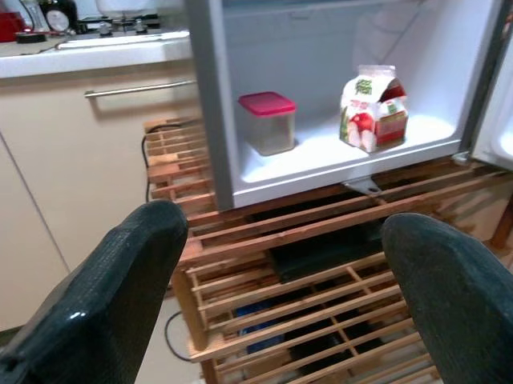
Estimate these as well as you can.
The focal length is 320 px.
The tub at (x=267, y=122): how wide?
7.4 cm

